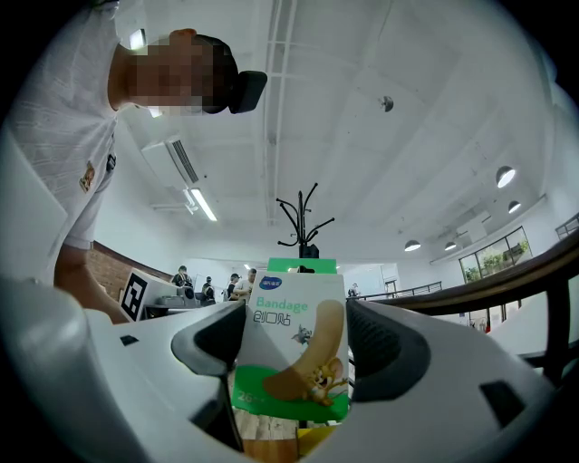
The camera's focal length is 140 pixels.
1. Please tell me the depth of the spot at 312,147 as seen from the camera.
2.58 m
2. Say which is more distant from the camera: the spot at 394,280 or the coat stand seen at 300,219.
The spot at 394,280
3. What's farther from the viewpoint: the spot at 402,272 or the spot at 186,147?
The spot at 402,272
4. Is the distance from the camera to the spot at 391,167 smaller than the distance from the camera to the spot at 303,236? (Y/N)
N
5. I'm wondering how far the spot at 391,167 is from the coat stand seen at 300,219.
3.47 m
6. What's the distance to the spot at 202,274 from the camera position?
4.33 m
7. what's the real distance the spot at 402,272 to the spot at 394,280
0.49 m
